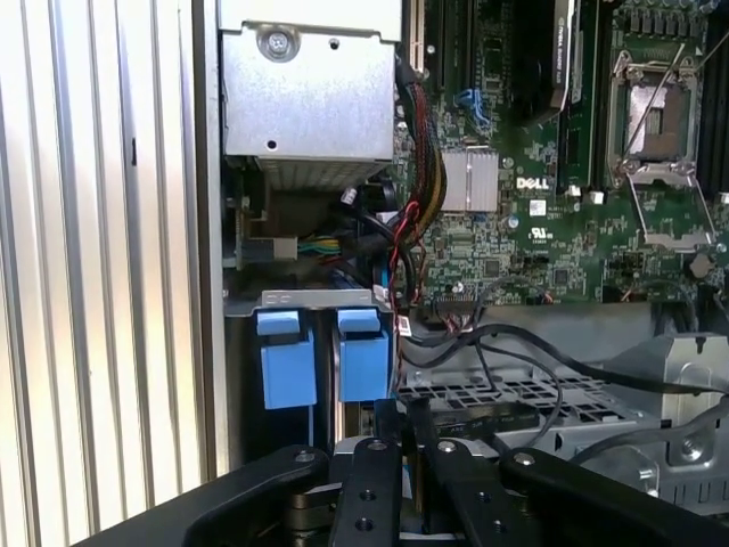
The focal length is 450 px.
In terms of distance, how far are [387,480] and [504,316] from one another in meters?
0.28

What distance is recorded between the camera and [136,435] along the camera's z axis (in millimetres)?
321

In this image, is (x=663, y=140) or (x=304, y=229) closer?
(x=304, y=229)

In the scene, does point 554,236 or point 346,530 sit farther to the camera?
point 554,236

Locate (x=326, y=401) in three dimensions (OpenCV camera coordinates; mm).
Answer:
(-17, 54, 199)

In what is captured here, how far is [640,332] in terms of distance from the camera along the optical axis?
380mm

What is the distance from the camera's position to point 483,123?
0.32 metres

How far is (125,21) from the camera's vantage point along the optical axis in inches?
11.71

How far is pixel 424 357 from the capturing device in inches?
13.57

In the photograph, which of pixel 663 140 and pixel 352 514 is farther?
pixel 663 140

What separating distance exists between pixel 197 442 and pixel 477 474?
11.32 inches

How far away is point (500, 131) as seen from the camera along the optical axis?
0.33m

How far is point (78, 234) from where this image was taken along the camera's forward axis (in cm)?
30.3

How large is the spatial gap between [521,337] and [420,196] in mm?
169

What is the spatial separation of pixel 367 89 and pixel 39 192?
25.4 centimetres

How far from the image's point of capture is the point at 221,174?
0.18m

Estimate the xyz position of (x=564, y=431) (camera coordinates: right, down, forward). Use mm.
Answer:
(122, 92, 272)

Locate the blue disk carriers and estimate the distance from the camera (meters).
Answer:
(365, 367), 0.186 meters
